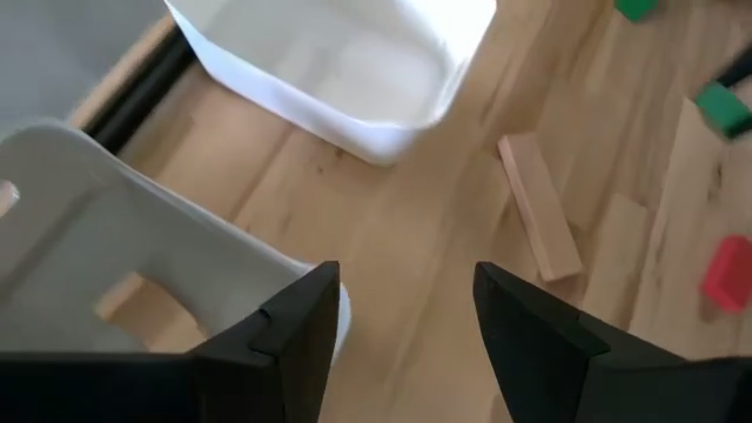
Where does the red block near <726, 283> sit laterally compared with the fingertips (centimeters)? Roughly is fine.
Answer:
28 centimeters right
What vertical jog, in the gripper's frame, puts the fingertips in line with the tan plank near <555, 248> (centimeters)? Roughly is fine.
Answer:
7 centimeters down
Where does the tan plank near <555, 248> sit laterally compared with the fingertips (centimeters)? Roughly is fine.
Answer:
13 centimeters right
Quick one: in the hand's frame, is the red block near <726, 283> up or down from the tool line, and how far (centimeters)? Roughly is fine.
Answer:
10 centimeters down
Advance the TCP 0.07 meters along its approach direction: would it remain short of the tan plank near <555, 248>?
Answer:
Yes
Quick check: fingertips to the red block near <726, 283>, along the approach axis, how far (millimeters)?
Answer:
178 millimeters
